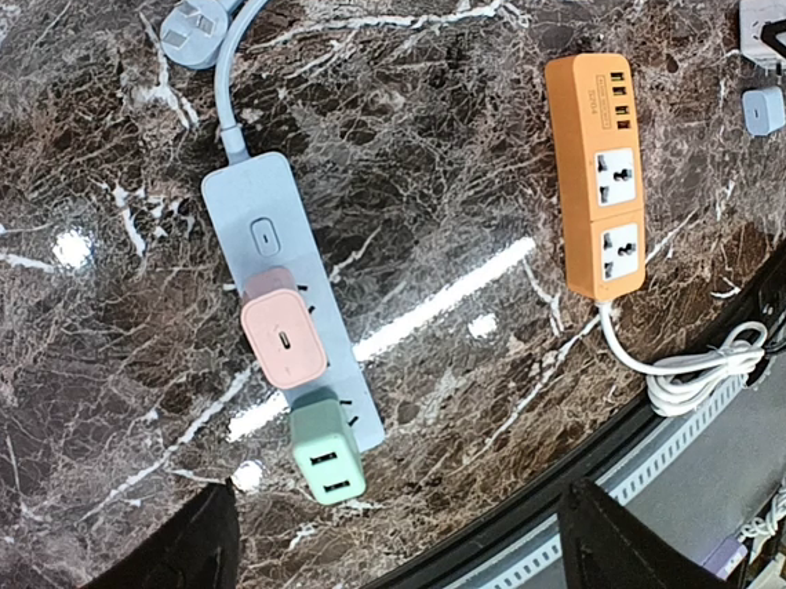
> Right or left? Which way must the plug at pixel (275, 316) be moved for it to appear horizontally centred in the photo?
Right
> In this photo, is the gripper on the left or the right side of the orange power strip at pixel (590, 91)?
Left
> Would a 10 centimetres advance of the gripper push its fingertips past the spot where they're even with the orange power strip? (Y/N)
N
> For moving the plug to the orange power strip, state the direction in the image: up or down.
Up
